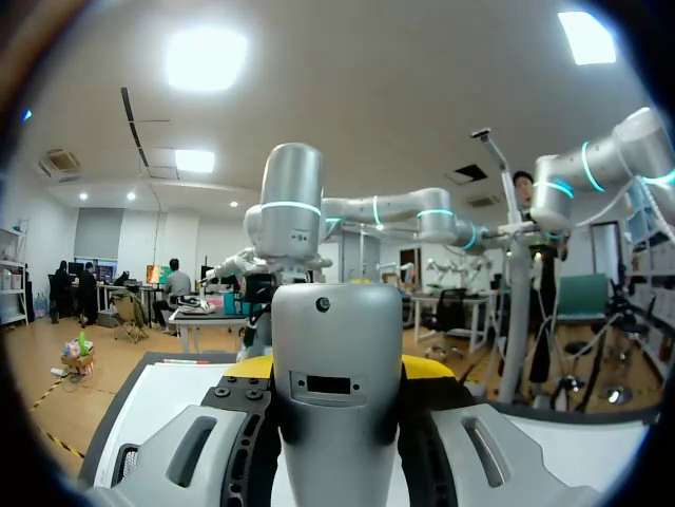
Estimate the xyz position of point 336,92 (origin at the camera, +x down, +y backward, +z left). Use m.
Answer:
(-1.510, -1.580, 0.054)

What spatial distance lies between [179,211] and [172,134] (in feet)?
8.357

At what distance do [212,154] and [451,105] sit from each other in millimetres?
2891

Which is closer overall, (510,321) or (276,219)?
(276,219)

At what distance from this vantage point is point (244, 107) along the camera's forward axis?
5.447ft

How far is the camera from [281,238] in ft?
0.983

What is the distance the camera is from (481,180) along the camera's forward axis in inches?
115.85

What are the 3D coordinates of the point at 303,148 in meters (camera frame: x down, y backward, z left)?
(-0.179, -0.319, 0.063)

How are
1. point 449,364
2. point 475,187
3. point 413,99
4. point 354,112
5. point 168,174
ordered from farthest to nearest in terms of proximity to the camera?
point 475,187 > point 168,174 > point 449,364 > point 354,112 > point 413,99

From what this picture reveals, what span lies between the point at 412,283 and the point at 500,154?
180.64 inches

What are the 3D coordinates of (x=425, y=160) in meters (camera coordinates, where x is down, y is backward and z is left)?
(-1.373, -2.660, -1.117)

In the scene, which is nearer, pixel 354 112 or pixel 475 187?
pixel 354 112

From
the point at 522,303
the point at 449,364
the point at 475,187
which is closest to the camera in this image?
the point at 522,303

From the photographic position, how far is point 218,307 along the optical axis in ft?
5.200

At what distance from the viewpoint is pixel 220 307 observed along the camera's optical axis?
1.592m

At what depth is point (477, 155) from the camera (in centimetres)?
231.0

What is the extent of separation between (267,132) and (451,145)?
7.184 ft

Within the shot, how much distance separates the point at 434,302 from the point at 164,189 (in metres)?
5.011

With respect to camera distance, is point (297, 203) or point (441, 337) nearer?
point (297, 203)

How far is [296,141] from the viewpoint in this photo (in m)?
2.367

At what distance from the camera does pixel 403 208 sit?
728mm

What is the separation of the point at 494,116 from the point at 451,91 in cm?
58.8

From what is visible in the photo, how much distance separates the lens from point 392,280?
14.475 feet
